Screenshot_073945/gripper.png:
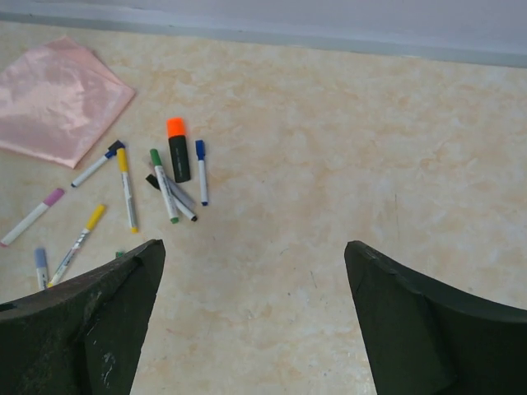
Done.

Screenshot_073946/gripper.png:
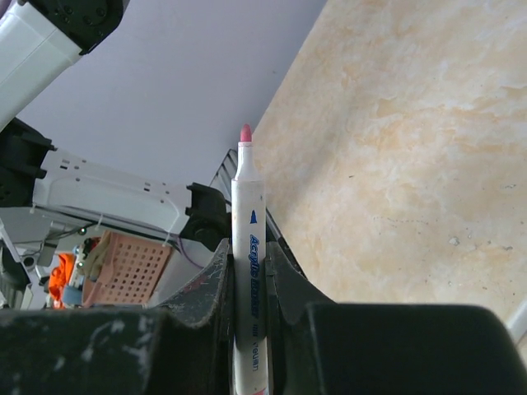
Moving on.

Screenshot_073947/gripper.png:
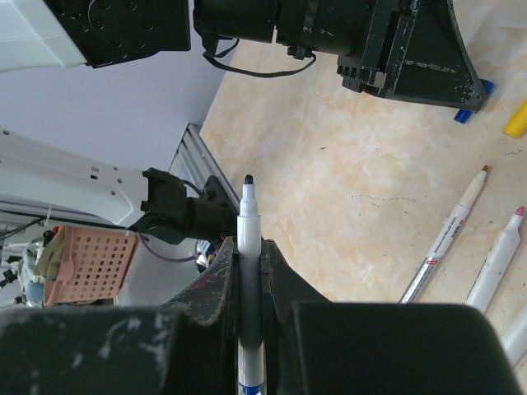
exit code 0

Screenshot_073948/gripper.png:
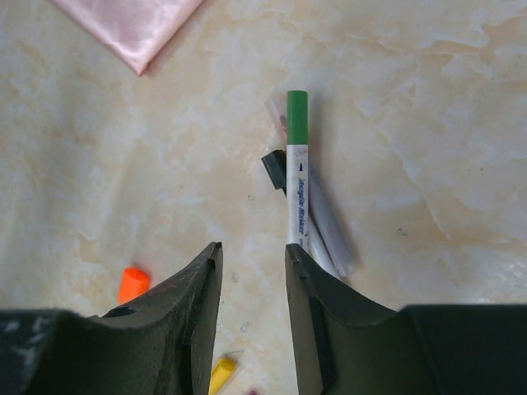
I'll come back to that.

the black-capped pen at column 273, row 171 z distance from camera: 0.203 m.
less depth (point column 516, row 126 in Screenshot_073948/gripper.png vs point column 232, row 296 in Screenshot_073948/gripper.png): Point column 516, row 126 in Screenshot_073948/gripper.png.
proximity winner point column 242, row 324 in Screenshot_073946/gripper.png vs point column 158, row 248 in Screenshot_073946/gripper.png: Point column 242, row 324 in Screenshot_073946/gripper.png.
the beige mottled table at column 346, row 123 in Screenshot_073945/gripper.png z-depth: 0.496 m.
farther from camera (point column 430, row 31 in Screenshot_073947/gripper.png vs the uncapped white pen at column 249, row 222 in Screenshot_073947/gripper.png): Point column 430, row 31 in Screenshot_073947/gripper.png.
